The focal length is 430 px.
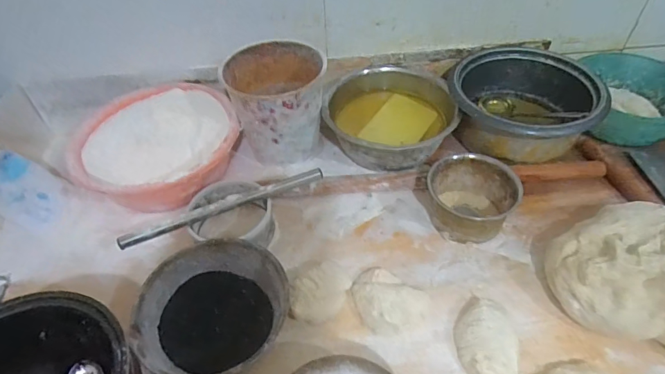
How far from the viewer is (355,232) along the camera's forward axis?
686 millimetres

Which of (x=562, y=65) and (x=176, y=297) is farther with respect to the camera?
(x=562, y=65)

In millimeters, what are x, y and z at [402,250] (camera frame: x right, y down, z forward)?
(108, 98, 664)

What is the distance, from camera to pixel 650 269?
52.0cm

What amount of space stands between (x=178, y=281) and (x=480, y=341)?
40.9 cm

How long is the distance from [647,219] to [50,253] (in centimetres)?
90.6

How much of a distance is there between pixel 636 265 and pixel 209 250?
555mm

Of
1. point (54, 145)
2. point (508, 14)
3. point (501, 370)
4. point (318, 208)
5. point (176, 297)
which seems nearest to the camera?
point (501, 370)

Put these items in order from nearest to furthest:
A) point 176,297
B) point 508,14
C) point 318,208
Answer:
point 176,297, point 318,208, point 508,14

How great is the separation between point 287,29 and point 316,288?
46.7 centimetres

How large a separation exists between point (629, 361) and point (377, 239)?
1.188 feet

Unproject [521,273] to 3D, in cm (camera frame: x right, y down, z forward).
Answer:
(27.8, 12.7, 62.7)

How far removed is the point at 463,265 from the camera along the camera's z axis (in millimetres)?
642

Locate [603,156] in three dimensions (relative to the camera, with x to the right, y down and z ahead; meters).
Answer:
(0.468, -0.053, 0.739)

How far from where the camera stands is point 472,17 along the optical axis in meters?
0.803

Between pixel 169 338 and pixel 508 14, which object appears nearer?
pixel 169 338

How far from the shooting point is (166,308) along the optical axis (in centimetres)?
58.3

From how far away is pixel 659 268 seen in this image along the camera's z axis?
515mm

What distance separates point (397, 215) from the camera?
70.7 cm

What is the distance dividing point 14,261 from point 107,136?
0.833ft

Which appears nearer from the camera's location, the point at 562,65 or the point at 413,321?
the point at 413,321

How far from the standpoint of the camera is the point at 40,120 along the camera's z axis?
890 mm

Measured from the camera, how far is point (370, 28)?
2.586 feet
